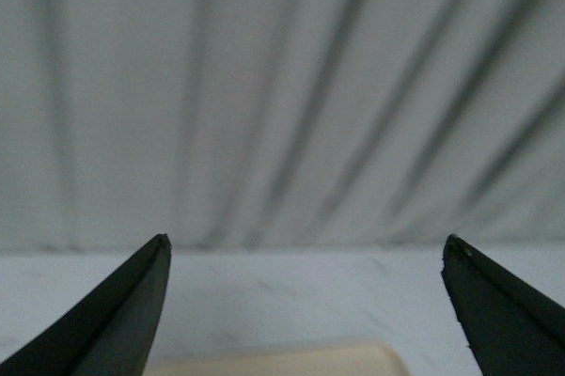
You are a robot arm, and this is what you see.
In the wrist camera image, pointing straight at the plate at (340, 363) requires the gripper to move down.
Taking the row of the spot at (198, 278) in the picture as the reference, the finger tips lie above it.
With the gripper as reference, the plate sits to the right.
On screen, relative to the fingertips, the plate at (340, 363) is lower.
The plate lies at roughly 40.4 cm from the camera.
